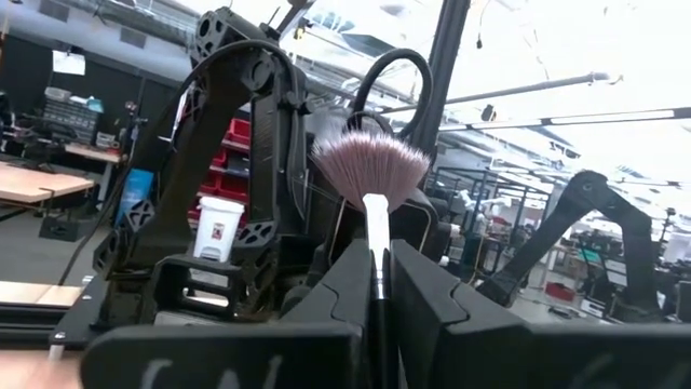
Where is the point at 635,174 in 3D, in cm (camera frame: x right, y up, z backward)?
(359.5, 28.8, -432.9)

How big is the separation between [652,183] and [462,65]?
2.671 m

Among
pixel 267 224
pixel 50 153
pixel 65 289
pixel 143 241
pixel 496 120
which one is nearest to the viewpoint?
pixel 267 224

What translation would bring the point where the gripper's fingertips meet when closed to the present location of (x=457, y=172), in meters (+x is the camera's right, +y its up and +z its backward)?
(1.457, 0.358, -4.597)

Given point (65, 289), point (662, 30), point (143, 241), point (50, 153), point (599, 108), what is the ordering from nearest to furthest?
point (143, 241), point (65, 289), point (50, 153), point (662, 30), point (599, 108)

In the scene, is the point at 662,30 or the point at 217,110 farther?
the point at 662,30

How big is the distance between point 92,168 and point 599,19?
4.850 m

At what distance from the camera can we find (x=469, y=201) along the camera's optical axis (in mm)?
4541

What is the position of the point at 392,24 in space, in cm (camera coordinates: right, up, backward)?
(48.5, 190.0, -381.9)

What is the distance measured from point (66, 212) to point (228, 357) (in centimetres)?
201.6

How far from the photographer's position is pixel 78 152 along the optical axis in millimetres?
3081

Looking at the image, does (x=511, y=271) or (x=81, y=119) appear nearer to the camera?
(x=511, y=271)

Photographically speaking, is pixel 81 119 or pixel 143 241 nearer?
pixel 143 241

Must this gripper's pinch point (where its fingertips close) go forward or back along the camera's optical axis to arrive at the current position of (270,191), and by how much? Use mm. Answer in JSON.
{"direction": "forward", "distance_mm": 150}

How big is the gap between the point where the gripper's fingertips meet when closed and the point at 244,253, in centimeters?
16.0

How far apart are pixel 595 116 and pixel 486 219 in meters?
1.674

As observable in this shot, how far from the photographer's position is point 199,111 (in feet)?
1.154

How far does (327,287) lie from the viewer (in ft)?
0.242

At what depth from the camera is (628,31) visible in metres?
3.149

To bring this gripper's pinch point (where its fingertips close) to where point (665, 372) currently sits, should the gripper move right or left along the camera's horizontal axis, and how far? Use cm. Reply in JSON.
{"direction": "right", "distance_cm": 2.3}

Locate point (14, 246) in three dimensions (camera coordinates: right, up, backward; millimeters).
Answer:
(-2009, -297, -2084)

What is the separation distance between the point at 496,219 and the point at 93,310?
449.5cm

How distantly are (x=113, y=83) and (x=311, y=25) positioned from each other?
7.514ft

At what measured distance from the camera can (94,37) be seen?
12.373 feet

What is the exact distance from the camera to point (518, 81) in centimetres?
404.1

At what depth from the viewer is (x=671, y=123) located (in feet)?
11.689

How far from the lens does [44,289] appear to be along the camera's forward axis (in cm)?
49.2
